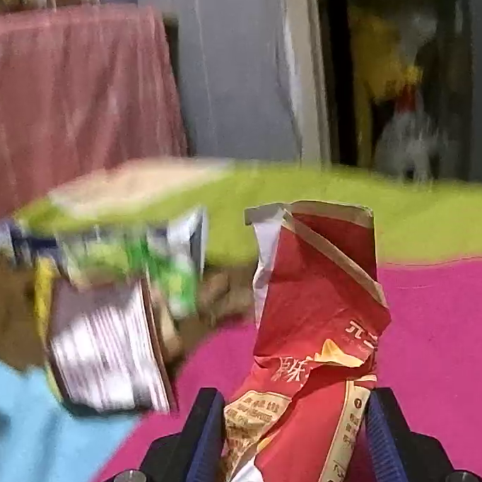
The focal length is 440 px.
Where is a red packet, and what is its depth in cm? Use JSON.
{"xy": [295, 416], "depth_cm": 10.2}
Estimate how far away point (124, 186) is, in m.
0.414
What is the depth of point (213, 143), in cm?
81.4
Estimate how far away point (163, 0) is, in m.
0.673
